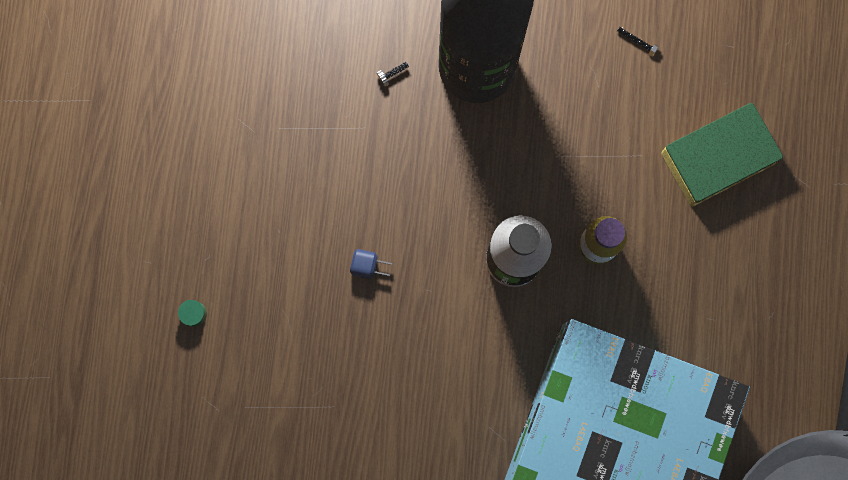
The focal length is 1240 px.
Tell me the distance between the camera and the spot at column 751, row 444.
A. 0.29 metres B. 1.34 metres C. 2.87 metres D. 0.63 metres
B
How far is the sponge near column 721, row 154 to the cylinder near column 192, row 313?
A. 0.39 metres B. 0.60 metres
B
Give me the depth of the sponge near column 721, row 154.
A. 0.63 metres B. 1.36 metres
B
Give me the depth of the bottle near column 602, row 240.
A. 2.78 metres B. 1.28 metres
B
